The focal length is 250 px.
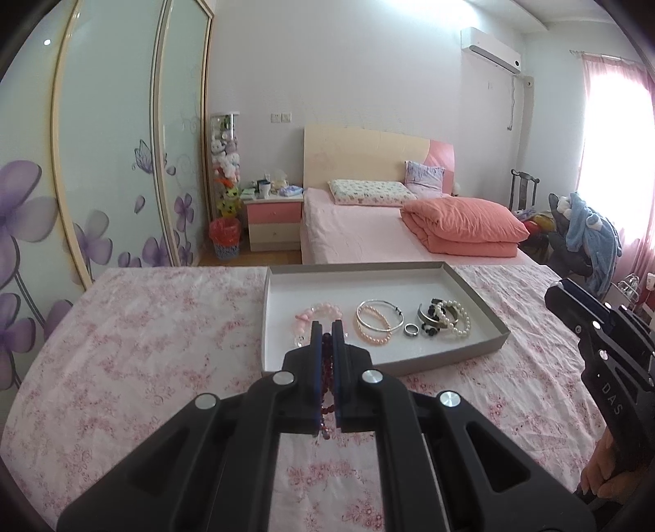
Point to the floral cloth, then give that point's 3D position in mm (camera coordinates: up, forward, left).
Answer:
(143, 348), at (-109, 258, 245)

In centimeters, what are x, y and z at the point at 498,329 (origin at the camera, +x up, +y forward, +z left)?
(-9.0, 29.3, -24.8)

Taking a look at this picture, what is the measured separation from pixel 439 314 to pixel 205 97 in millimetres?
2310

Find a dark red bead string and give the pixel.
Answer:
(326, 368)

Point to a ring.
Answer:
(410, 330)

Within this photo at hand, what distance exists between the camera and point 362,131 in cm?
194.1

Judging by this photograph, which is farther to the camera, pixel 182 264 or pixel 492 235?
pixel 182 264

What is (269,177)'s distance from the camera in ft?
6.84

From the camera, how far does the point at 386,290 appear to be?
405 millimetres

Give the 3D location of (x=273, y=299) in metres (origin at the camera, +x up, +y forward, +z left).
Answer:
(-0.049, 0.373, 0.080)

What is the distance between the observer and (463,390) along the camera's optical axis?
236 millimetres

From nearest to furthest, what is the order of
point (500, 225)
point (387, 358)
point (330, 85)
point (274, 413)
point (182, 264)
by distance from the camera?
point (274, 413)
point (387, 358)
point (500, 225)
point (182, 264)
point (330, 85)

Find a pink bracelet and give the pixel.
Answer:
[315, 315]

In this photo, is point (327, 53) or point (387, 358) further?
point (327, 53)

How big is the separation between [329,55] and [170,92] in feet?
4.42

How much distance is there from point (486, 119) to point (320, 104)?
1.82m

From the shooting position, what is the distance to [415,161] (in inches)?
82.39

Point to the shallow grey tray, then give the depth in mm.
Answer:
(470, 303), 361 mm

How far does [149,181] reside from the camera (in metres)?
1.08

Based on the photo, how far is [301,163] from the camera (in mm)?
2072

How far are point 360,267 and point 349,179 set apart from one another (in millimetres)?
1860

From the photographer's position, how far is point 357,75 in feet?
5.63
